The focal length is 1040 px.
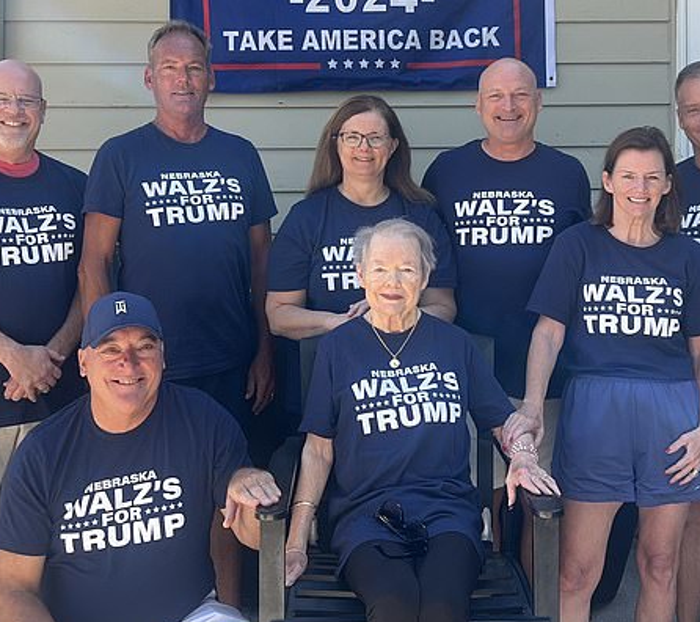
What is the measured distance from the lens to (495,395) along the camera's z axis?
8.51ft

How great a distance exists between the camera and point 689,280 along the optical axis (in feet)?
8.53

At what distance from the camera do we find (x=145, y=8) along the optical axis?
13.4 ft

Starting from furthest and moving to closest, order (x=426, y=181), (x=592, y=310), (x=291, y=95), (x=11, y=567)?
1. (x=291, y=95)
2. (x=426, y=181)
3. (x=592, y=310)
4. (x=11, y=567)

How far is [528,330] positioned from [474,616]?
37.3 inches

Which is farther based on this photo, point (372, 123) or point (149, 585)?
point (372, 123)

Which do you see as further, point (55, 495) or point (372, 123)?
point (372, 123)

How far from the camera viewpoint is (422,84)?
13.3 ft

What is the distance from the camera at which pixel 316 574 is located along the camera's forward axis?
2.49m

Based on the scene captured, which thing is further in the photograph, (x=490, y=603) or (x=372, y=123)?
(x=372, y=123)

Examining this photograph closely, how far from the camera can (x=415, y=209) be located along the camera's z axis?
9.58 feet

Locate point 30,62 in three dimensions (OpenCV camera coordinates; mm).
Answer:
(-1262, -983, 4084)

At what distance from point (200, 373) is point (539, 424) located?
3.25ft

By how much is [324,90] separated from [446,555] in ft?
7.37

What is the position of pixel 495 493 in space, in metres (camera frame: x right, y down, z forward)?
(0.41, 0.51, 2.95)

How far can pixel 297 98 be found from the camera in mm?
4084

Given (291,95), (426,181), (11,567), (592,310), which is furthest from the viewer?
(291,95)

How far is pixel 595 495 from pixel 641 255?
23.8 inches

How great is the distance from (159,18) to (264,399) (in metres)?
1.74

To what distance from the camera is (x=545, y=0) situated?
404cm

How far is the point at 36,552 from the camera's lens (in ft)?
7.27

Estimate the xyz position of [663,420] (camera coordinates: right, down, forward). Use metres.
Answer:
(0.77, 0.27, 2.56)

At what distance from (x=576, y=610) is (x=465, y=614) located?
19.4 inches
